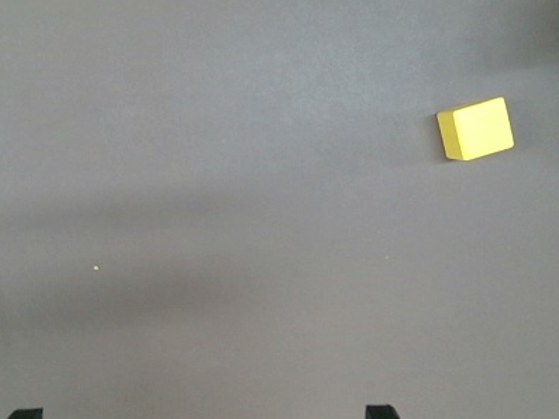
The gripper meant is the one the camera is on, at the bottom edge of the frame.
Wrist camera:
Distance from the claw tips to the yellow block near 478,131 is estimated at 44.6cm.
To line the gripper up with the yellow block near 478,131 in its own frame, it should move 23.8cm right and 10.1cm up.
